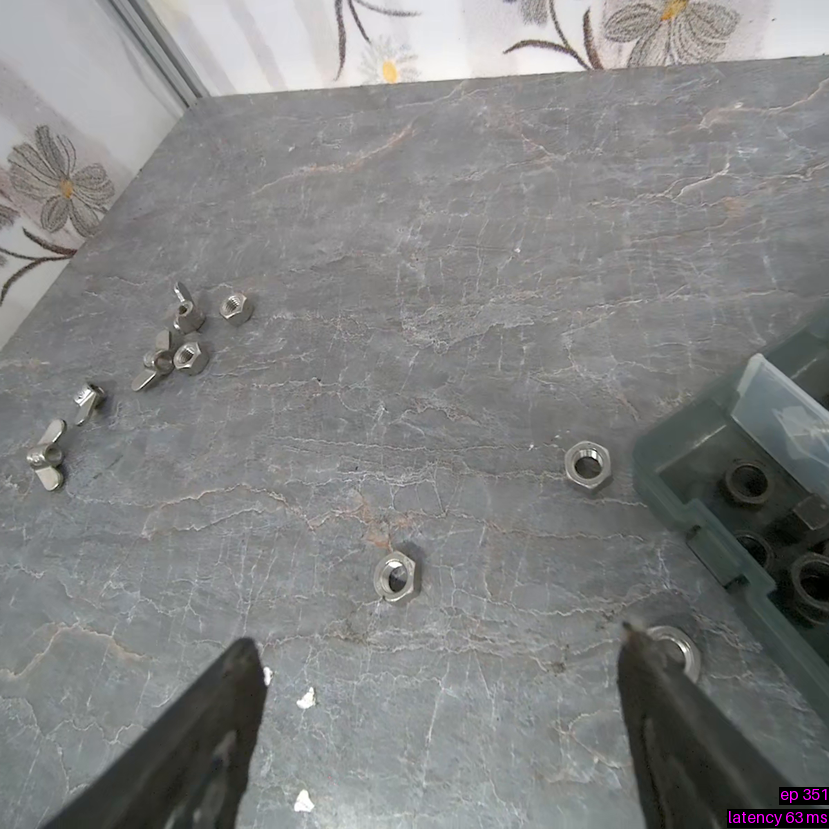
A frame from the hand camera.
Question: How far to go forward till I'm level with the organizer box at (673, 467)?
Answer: 5.6 inches or so.

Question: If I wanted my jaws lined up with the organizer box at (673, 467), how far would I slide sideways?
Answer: About 5.0 inches right, I think.

